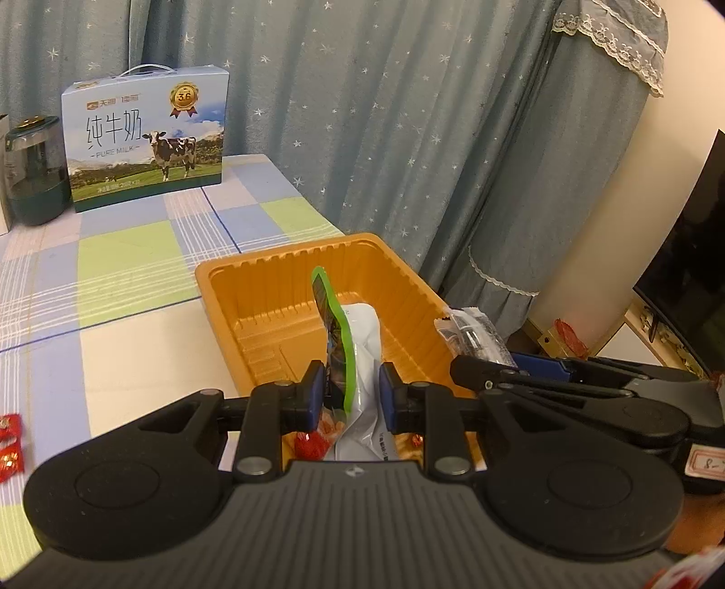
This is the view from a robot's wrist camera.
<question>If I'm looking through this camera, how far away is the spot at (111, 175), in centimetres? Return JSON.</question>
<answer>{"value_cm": 42.0}</answer>
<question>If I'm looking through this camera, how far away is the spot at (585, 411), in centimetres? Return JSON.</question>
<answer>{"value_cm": 9.8}</answer>
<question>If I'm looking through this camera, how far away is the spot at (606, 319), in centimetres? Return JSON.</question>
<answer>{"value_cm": 121.1}</answer>
